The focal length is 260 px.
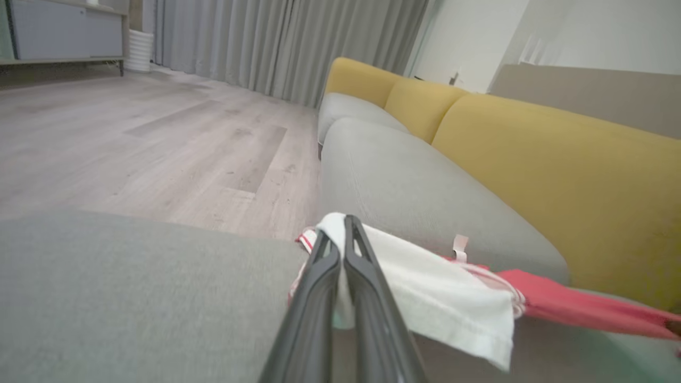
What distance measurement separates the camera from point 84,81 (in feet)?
5.788

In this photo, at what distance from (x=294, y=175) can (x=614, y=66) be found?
166.4cm

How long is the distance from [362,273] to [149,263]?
0.244 meters

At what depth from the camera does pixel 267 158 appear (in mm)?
1505

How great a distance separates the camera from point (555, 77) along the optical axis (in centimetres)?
119.0

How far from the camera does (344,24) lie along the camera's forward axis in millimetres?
3056

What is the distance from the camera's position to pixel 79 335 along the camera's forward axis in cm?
16.3

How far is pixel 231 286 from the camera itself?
235 millimetres

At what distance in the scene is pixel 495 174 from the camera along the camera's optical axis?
98.8 centimetres

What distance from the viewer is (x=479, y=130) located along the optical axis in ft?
3.790

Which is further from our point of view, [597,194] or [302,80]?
[302,80]

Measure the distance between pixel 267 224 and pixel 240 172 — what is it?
16.85 inches

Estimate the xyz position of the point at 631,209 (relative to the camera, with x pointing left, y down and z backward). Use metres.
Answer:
(-0.663, 0.015, -0.557)

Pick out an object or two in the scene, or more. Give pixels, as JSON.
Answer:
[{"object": "sleeve", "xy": [437, 287]}]

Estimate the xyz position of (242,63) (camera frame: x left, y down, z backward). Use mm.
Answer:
(1189, -1706, -3138)

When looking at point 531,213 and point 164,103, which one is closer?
point 531,213

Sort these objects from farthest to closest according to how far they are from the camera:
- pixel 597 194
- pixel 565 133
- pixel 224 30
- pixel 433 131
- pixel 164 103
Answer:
pixel 224 30, pixel 164 103, pixel 433 131, pixel 565 133, pixel 597 194

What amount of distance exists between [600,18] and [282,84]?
2.962m
